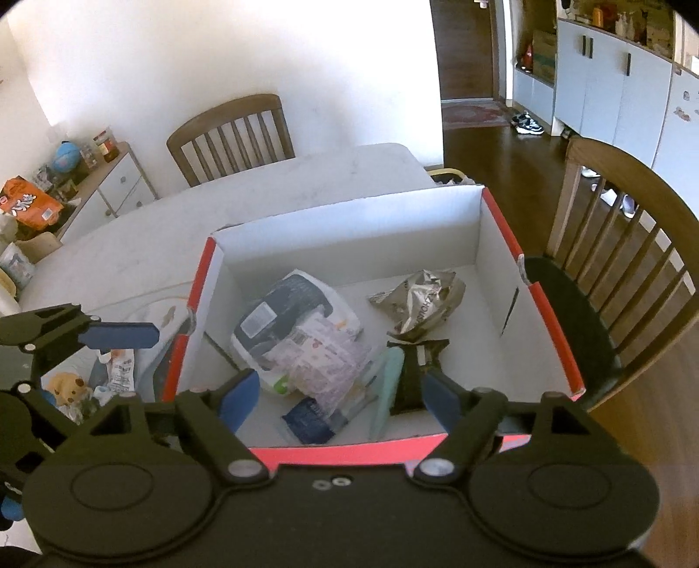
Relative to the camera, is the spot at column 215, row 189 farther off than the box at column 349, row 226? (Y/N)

Y

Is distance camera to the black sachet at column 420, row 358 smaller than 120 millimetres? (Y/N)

N

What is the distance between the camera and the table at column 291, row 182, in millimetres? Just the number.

546

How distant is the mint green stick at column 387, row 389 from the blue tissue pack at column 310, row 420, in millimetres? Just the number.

71

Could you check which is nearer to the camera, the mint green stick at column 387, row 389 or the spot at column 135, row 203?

mint green stick at column 387, row 389

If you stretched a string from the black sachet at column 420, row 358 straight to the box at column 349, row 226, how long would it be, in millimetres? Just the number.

141

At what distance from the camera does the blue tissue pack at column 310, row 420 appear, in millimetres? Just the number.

266

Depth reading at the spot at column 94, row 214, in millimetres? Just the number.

857

